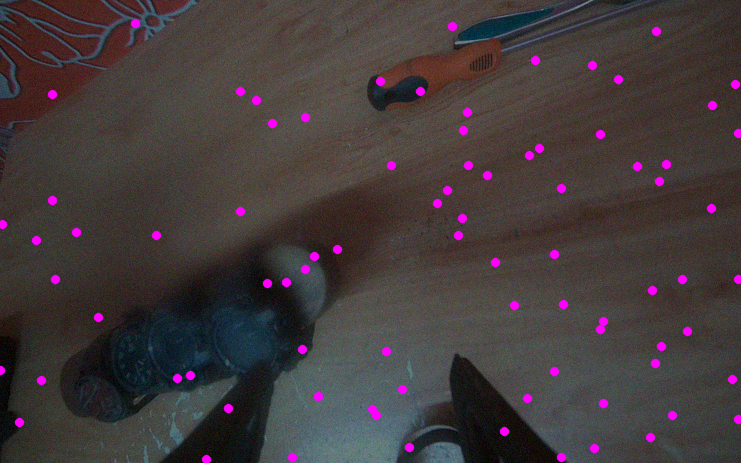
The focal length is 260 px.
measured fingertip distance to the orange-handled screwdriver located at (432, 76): 21.3 cm
